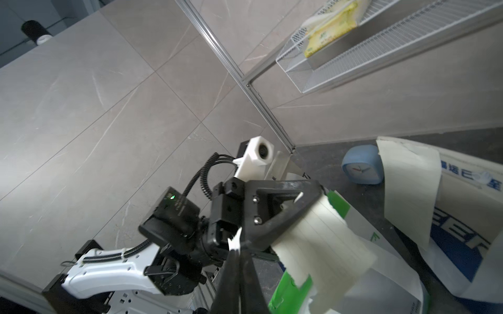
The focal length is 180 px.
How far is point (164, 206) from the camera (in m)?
0.21
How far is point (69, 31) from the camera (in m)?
0.59
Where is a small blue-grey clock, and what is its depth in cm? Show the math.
Position in the image: (362, 162)
Endpoints: (360, 145), (364, 184)
Span in pixels = √((364 - 360)² + (184 - 145)²) = 39 px
Physical span ≈ 10.7 cm
Depth = focal length × physical span / span in pixels = 180 × 10.7 / 39 = 49.4 cm
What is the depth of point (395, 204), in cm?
26.3
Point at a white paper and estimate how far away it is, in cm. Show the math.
Position in the image: (411, 161)
Endpoints: (407, 142), (418, 245)
Span in pixels = √((418 - 407)² + (245 - 142)²) = 104 px
Physical span ≈ 13.8 cm
Depth = focal length × physical span / span in pixels = 180 × 13.8 / 104 = 23.9 cm
